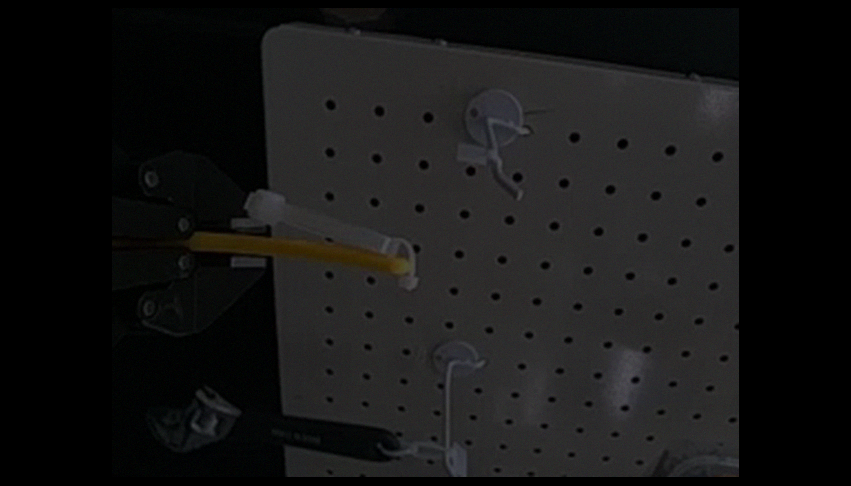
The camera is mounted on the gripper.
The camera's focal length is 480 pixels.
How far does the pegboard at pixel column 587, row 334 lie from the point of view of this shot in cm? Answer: 33.7
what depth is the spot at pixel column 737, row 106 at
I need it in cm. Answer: 26.0
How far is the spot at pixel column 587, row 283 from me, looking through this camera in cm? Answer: 31.8
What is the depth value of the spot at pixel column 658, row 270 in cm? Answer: 30.9
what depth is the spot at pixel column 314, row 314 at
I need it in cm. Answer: 35.3
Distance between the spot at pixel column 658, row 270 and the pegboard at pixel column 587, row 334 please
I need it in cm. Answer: 6.7
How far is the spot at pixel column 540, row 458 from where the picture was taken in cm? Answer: 39.6
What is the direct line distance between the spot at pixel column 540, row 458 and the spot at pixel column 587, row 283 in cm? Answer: 17.3
